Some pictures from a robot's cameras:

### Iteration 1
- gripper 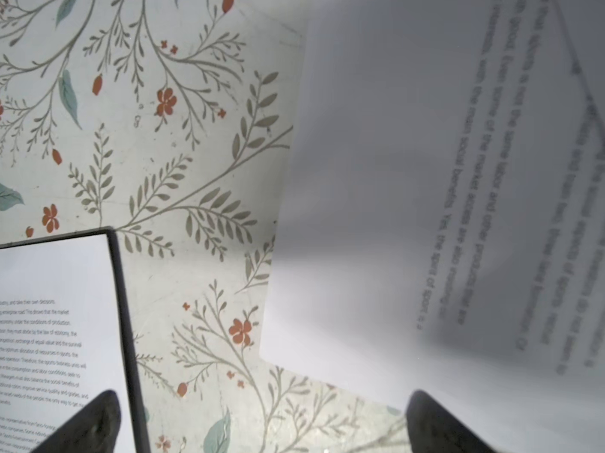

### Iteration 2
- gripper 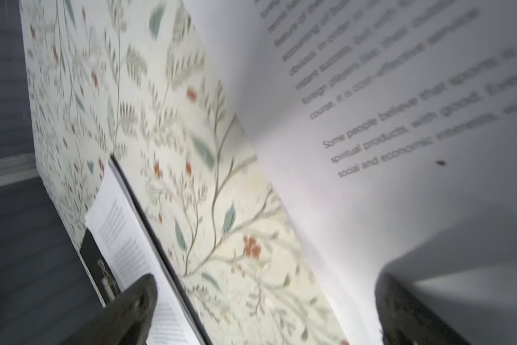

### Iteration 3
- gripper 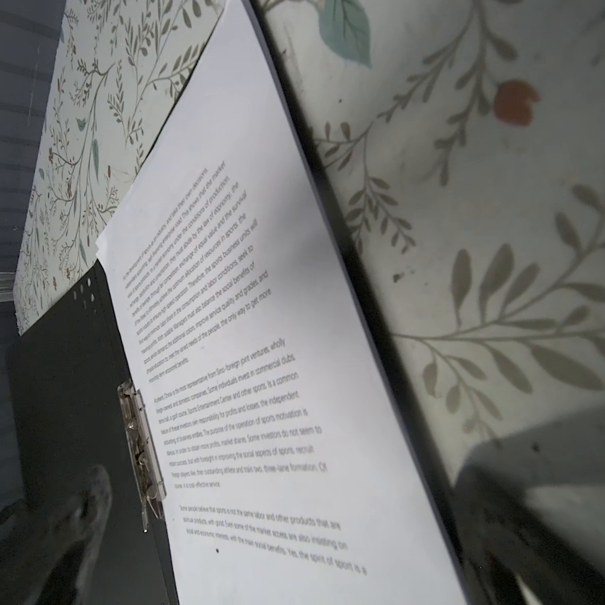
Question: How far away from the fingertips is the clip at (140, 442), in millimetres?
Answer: 195 mm

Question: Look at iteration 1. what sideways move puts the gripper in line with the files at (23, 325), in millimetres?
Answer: Left by 165 mm

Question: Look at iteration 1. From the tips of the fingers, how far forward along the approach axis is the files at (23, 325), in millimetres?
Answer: 94 mm

